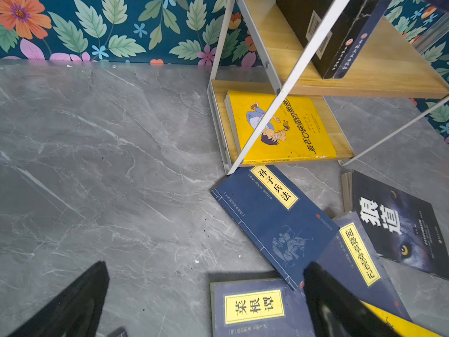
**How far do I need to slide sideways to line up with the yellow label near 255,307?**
Right by 6.6 centimeters

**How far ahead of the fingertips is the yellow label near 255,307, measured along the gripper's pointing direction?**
10.3 centimeters

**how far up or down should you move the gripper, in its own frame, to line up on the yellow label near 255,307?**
Down by 21.9 centimeters

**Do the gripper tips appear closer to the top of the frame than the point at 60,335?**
Yes

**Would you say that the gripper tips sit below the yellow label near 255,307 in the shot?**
No

